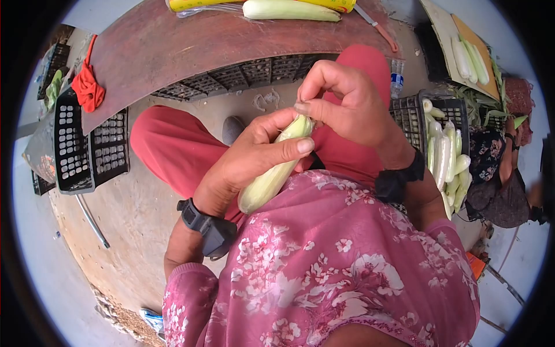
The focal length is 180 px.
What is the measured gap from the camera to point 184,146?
0.888 feet

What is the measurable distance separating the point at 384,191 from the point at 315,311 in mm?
170

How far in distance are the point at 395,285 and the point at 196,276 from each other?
0.24m

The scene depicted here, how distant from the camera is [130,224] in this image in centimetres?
68.3

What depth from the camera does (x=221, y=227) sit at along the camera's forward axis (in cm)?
20.7

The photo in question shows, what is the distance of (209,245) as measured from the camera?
0.703 ft

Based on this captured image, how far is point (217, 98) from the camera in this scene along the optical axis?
57.4 centimetres

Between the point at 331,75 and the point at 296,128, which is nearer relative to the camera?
the point at 331,75

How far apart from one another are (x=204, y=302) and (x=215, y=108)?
1.994ft

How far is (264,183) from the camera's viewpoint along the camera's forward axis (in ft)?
0.77

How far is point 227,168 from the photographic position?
0.619 ft

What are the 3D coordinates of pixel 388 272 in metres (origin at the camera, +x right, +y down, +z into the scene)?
(0.095, 0.085, 0.124)

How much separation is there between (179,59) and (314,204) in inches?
16.04

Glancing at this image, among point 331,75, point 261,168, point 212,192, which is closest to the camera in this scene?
point 331,75

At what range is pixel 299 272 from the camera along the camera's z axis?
0.15 metres

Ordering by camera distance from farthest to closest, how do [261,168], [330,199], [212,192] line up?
[330,199]
[212,192]
[261,168]

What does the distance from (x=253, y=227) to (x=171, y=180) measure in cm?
18.6

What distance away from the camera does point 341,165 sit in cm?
35.2

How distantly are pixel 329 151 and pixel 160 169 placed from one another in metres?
0.34

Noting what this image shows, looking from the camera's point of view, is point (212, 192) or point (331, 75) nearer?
point (331, 75)

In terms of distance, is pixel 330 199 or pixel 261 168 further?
pixel 330 199

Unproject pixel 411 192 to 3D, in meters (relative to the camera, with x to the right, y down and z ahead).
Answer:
(0.203, 0.023, 0.229)

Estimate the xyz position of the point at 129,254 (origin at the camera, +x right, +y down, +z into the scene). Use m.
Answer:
(-0.983, 0.481, 0.727)
